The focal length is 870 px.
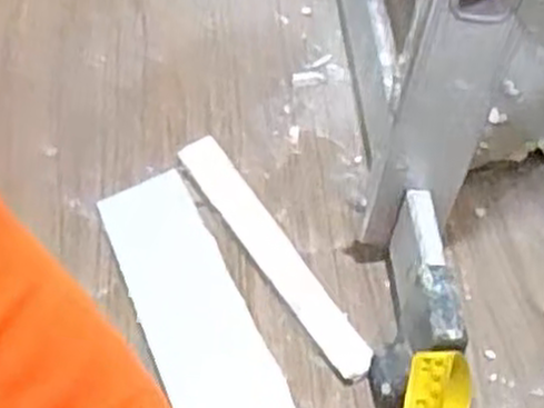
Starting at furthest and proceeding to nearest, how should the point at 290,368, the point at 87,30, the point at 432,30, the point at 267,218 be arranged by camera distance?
1. the point at 87,30
2. the point at 267,218
3. the point at 290,368
4. the point at 432,30

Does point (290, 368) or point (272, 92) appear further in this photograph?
point (272, 92)

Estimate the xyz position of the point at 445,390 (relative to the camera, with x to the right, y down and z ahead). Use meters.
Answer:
(0.098, 0.107, 0.486)

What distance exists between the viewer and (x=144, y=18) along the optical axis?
2.905ft

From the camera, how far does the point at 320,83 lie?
0.774 metres

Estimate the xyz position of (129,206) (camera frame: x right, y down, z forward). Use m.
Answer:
(-0.111, 0.002, 0.720)

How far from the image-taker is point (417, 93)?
20.80 inches

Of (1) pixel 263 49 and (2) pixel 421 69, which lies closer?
(2) pixel 421 69

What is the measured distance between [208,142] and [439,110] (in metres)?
0.261

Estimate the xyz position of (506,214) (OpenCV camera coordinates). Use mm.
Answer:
(181, 7, 660)

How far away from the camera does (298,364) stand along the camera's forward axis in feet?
1.989

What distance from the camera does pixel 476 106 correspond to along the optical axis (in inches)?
20.77

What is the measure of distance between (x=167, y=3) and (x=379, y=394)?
0.496 m

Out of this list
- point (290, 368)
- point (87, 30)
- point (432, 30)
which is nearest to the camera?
point (432, 30)

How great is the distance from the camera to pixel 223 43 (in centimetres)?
84.4

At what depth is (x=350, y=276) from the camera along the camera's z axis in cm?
64.5

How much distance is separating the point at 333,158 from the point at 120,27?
0.275 m

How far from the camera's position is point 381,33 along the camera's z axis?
0.710 metres

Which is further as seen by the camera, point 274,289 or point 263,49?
point 263,49

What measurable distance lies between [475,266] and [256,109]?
9.48 inches

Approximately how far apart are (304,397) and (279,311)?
0.069m

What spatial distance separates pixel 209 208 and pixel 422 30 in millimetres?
267

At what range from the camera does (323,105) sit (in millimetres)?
757
